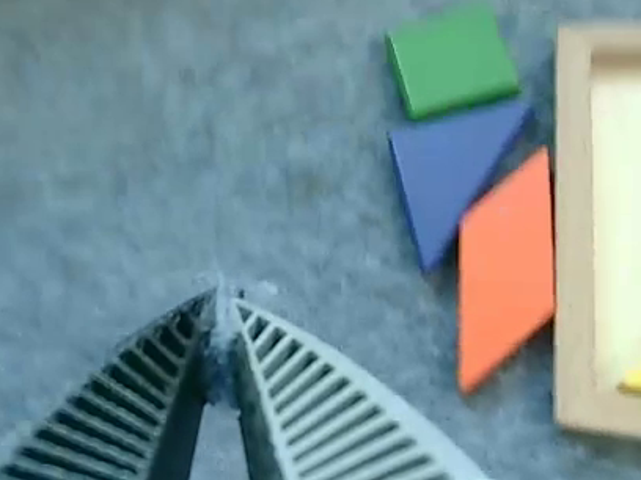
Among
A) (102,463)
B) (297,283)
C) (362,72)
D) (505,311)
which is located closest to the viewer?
(102,463)

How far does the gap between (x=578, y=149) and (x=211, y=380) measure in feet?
0.456

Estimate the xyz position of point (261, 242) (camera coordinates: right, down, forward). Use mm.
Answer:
(-19, 1, 232)

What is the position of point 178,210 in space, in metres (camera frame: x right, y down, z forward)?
(-0.049, -0.010, 0.243)

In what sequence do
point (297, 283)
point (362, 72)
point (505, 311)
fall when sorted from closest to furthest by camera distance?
point (505, 311), point (297, 283), point (362, 72)

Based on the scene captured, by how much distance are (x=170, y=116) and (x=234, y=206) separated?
0.047 metres

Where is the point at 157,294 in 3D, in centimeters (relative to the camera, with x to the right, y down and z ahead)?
(-5.4, 1.8, 23.4)

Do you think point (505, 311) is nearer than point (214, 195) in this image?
Yes

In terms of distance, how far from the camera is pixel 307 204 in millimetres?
233

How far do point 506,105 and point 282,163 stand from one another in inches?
2.92

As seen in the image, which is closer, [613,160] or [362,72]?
[613,160]

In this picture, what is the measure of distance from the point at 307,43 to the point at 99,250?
0.345 ft

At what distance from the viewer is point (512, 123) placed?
0.712ft

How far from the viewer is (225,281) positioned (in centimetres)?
23.0

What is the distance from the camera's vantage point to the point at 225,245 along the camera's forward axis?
23.5 cm

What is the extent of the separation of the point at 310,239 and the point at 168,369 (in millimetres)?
125

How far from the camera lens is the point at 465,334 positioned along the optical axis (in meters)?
0.199

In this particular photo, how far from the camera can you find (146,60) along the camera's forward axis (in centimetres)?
26.9

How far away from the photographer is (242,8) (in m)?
0.267

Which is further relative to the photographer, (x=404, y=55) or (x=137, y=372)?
(x=404, y=55)

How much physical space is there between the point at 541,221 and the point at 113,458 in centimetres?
14.9

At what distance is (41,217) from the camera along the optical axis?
0.837 ft

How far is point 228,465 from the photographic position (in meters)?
0.210
